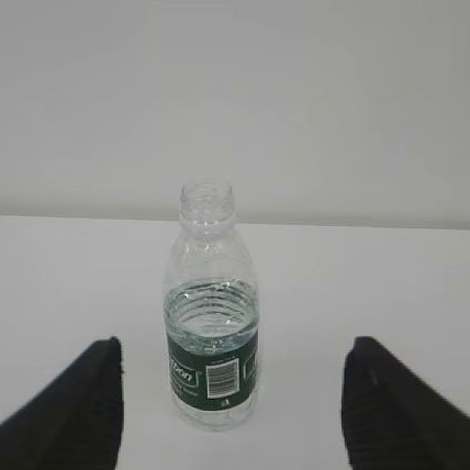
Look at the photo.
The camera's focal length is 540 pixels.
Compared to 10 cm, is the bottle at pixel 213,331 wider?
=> No
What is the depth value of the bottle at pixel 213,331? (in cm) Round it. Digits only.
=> 32
